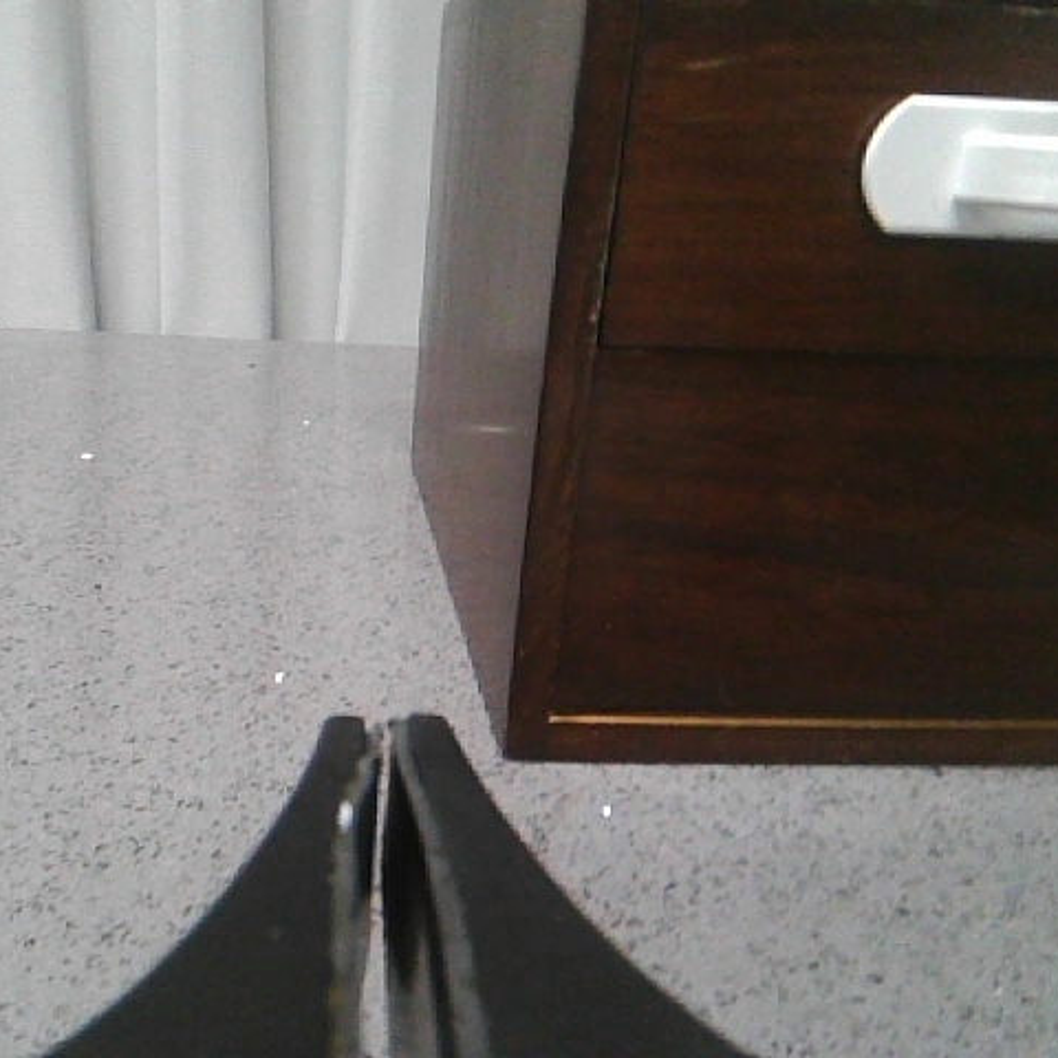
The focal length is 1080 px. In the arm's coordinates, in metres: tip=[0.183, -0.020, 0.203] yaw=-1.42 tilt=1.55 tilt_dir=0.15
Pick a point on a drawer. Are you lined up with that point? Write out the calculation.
Drawer: pixel (748, 243)
Going straight down, the gripper lands: below the image
Error right in the image ≈ 0.086 m
Error up in the image ≈ 0.163 m
Image right, in the arm's axes = (cos(yaw), sin(yaw)) = (cos(-1.42), sin(-1.42)) = (0.150, -0.989)
Image up, in the arm's axes = (-sin(yaw), cos(yaw)) = (0.989, 0.150)
Move = error right × image right + error up × image up = 0.086 × (0.150, -0.989) + 0.163 × (0.989, 0.150) = (0.174, -0.061) m
Goal = tip + move = (0.183, -0.020) + (0.174, -0.061) = (0.357, -0.081) m
Distance to move = √(0.174² + (-0.061)²) = 0.184 m
Lined up (within 0.02 m)? 0.184 ≥ 0.02, so no
